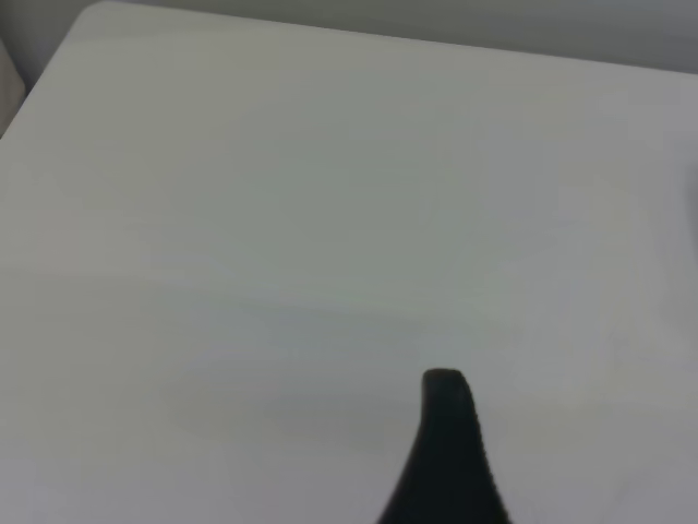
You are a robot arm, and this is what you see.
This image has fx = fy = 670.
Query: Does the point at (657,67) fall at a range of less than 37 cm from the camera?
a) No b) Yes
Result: a)
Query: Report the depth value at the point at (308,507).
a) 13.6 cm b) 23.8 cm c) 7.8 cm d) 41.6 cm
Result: d)
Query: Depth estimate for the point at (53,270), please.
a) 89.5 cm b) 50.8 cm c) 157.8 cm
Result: b)
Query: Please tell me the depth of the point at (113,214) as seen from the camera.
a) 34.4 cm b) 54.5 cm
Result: b)
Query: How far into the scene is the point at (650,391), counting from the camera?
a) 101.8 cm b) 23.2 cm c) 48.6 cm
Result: c)
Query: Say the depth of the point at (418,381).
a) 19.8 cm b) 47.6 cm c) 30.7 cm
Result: b)
